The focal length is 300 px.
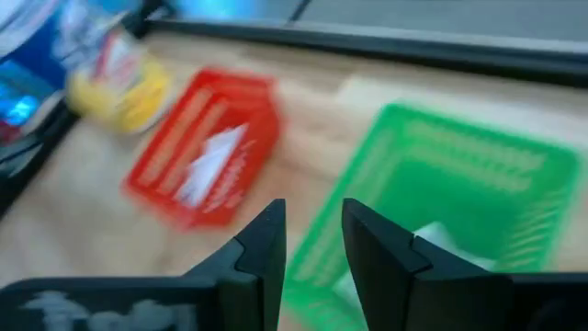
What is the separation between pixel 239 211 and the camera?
29.1 centimetres

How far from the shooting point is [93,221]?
1.241 ft

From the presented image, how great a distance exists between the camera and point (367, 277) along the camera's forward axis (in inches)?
3.45

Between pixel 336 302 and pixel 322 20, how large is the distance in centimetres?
31.9

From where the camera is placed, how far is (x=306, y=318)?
0.558ft

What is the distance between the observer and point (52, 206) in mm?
434

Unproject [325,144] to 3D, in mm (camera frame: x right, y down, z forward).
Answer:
(32, -19, 282)

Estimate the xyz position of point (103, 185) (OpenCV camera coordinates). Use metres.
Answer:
(-0.255, 0.028, 0.403)

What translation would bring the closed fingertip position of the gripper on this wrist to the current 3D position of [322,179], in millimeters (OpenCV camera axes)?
(17, -5, 157)

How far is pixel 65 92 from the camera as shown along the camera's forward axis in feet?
1.131

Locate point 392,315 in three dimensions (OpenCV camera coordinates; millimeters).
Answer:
(24, 36, 72)

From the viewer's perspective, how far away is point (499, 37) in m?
0.243

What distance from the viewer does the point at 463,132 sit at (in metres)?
0.186

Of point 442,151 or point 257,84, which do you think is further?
point 257,84

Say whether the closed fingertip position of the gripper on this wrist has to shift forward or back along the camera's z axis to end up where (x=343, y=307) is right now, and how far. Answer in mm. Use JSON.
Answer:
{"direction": "forward", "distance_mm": 89}

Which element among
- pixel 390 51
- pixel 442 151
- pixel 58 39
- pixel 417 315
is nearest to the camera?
pixel 417 315

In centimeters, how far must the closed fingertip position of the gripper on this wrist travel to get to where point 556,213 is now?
12.4

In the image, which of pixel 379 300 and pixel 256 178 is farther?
pixel 256 178

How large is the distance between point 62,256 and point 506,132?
47.9 cm

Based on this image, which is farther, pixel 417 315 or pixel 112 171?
pixel 112 171

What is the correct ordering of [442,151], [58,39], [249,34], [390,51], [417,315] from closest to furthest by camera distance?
[417,315], [442,151], [390,51], [58,39], [249,34]

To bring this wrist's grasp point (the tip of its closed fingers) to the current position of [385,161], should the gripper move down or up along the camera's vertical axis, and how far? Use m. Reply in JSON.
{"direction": "up", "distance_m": 0.021}

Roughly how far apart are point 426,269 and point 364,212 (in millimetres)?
35

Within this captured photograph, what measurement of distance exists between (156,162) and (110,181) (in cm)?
13.7

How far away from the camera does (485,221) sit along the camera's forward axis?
198mm

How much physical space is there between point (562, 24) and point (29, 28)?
0.476 metres

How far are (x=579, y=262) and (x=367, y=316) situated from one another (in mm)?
167
